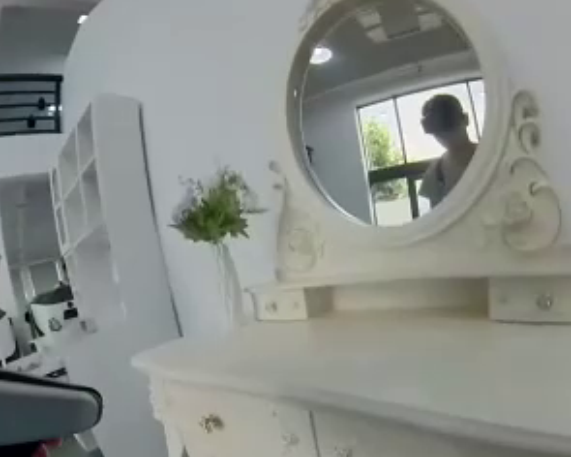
Input: From where this photo was taken, how far away is the spot at column 136, row 417?
Output: It's 45.3 inches away.
Input: Estimate depth: the spot at column 273, row 136.
Output: Close to 31.9 inches.
Input: what is distance between the spot at column 434, row 446 and the spot at column 289, row 198
Output: They're about 26.3 inches apart.
